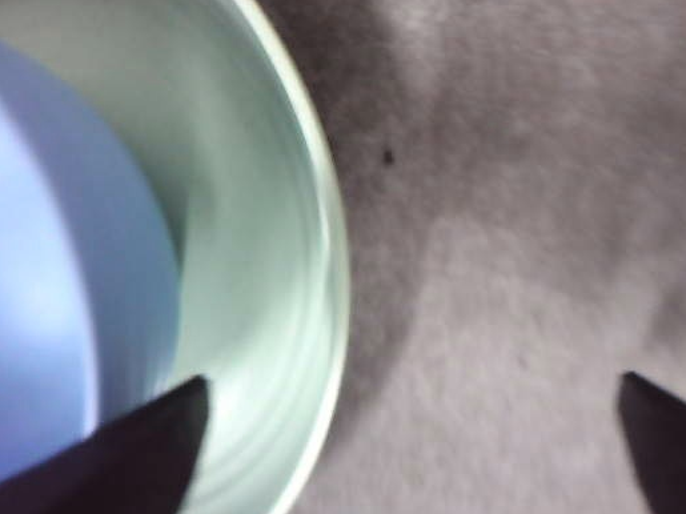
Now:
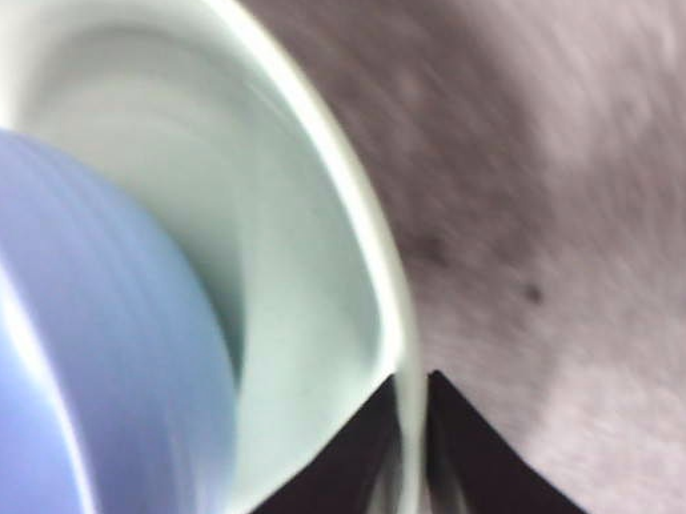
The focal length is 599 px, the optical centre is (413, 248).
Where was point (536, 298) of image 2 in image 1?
[389, 161]
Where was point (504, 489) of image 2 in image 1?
on the gripper
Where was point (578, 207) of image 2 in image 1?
[418, 69]
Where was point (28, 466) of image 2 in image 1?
out of view
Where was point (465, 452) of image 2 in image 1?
on the gripper
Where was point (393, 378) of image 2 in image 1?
moved
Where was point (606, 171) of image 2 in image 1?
[438, 33]
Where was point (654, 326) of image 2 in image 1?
[489, 173]
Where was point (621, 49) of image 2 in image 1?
out of view
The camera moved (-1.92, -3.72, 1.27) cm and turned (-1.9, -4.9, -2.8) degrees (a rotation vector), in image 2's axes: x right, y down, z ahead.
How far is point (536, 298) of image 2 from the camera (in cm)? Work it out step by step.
Match in image 1: (389, 161)
Lens distortion: small
Corrected for the turn = (389, 161) rotated by (1.9, 4.9, 2.8) degrees = (445, 141)
Parallax in y = 141 - 298 = -157 px
Pixels from centre = 141 - 248 = -107 px
Depth = (focal length × move down - pixels from centre × move ahead) / parallax = (599 × (-3.72) - (-107) × 1.27) / (-157) = (-2228.28 - (-135.89)) / (-157) = -2092.39 / (-157) = 13.3 cm
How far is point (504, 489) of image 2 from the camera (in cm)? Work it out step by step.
Match in image 1: it moves with the camera, so can't triangulate
Depth by eye ≈ 7.9 cm
